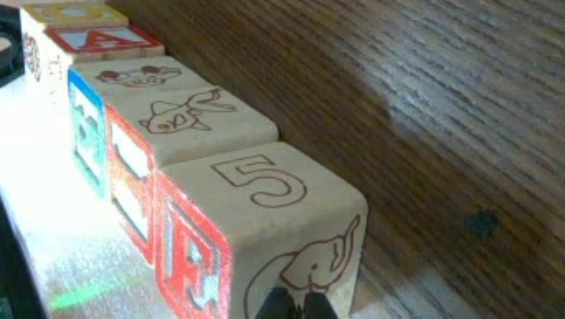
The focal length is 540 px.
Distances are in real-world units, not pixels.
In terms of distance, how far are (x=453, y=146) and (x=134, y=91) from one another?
0.082m

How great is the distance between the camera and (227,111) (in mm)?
127

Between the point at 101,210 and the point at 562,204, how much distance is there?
0.736ft

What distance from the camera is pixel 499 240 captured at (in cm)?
8.1

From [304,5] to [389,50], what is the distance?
2.5 centimetres

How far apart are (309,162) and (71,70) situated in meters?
0.076

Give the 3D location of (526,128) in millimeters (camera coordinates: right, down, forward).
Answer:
(34, -4, 73)

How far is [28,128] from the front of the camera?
371mm

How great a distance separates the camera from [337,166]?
10.9cm

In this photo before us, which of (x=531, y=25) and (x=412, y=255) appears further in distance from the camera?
(x=412, y=255)

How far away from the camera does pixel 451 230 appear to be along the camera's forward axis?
0.088 meters

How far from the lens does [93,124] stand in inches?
5.37

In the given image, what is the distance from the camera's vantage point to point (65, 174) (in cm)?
30.7

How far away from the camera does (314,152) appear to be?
0.114 meters

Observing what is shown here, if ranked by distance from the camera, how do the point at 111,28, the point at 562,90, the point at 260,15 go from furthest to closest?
the point at 111,28 > the point at 260,15 > the point at 562,90

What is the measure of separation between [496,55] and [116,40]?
0.121m

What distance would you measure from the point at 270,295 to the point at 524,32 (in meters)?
0.056

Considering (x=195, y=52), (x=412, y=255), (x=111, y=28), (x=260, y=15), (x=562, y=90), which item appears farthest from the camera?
(x=111, y=28)

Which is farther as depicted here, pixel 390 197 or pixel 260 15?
pixel 260 15

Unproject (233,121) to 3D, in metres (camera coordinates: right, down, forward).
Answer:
(-0.011, -0.009, 0.122)

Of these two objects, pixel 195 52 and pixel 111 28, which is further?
pixel 111 28

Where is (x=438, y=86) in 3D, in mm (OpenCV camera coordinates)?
(25, -12, 84)

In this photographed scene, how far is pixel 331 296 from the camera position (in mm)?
107
